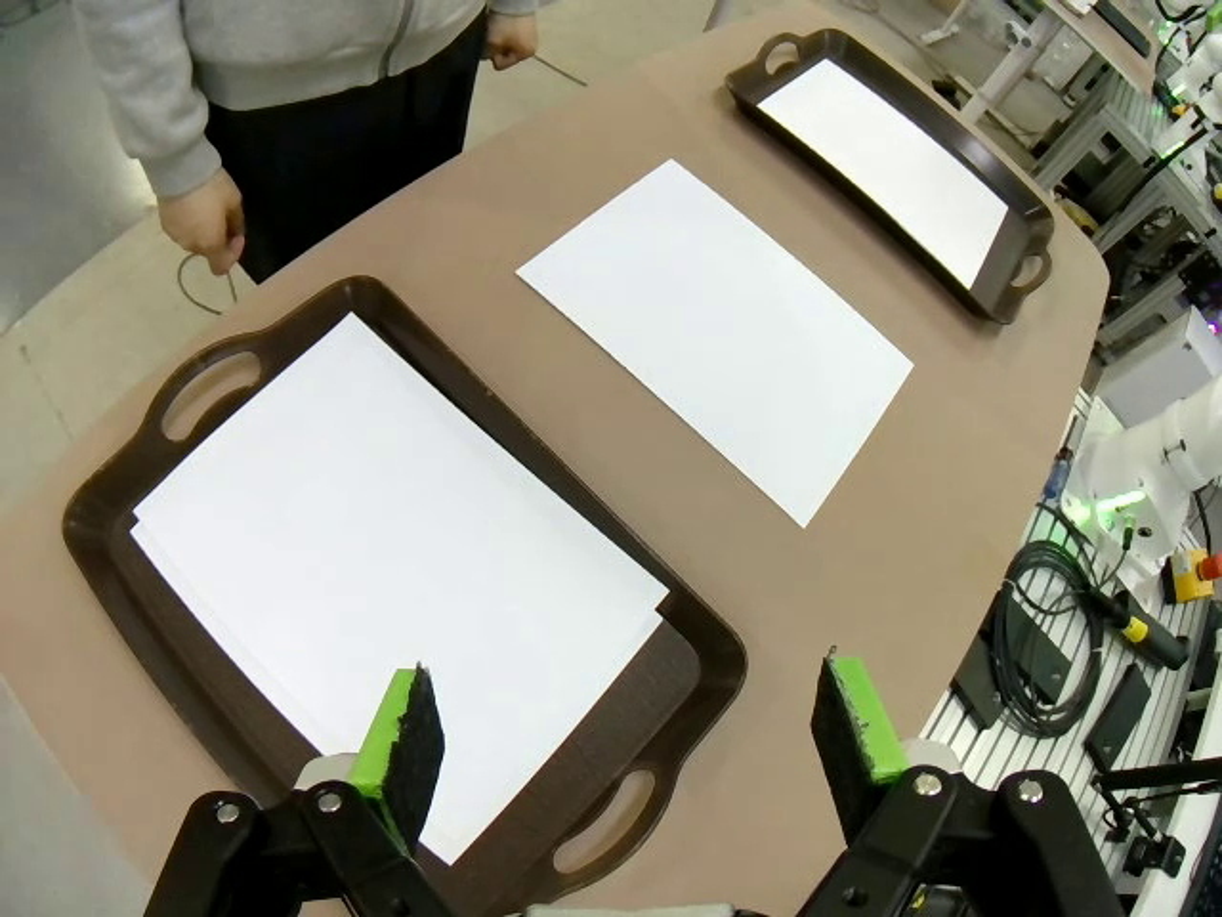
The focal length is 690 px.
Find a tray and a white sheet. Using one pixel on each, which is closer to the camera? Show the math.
Tray: at (673, 692), depth: about 43.2 cm
White sheet: at (680, 287), depth: about 55.3 cm
Depths: 43.2 < 55.3
Closer: tray
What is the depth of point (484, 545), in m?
0.436
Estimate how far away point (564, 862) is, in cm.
37.5
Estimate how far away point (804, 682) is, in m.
0.459
